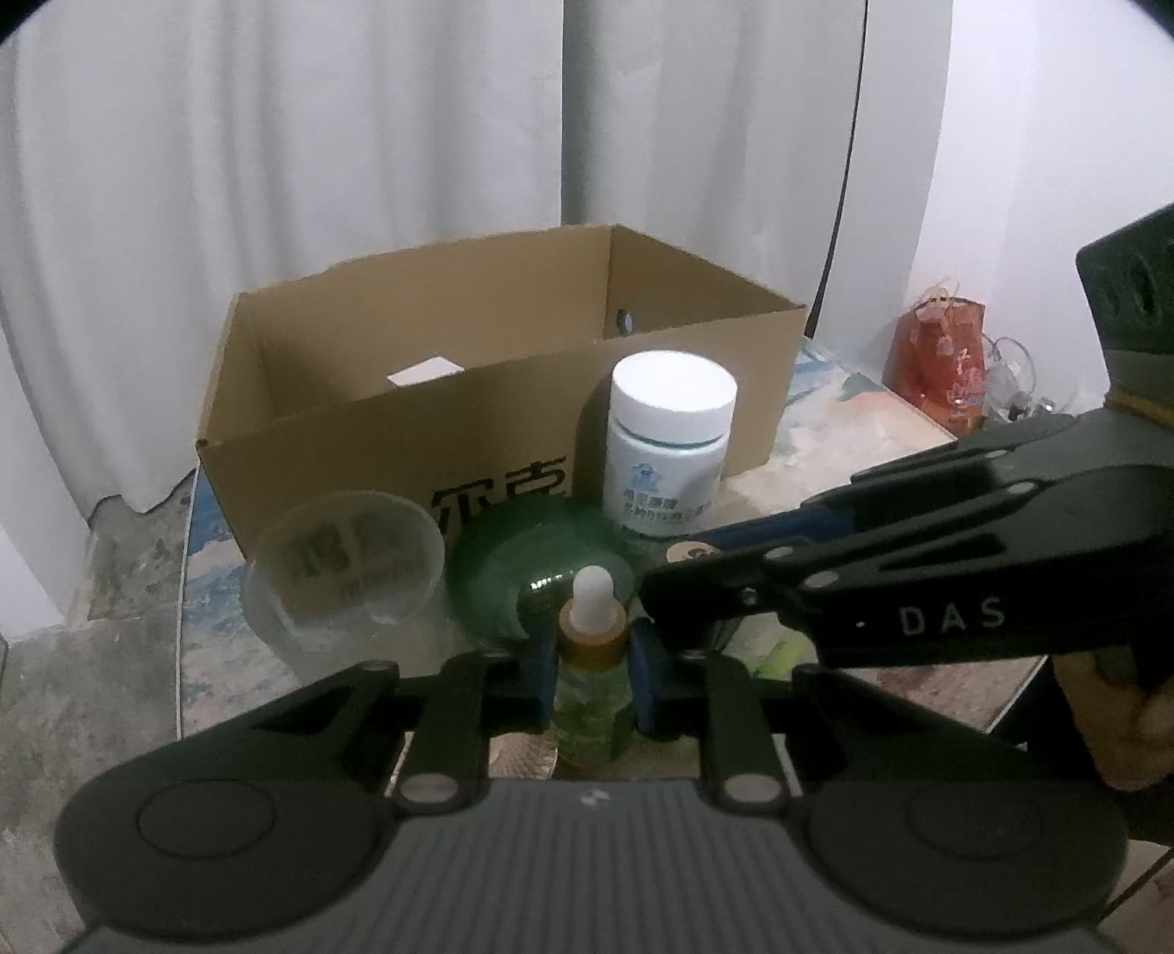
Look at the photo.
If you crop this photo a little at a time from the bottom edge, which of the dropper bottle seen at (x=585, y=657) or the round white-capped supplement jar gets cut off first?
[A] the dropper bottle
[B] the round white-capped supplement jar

[A]

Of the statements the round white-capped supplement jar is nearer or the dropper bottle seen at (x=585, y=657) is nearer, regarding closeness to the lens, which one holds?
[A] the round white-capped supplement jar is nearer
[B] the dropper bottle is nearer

[B]

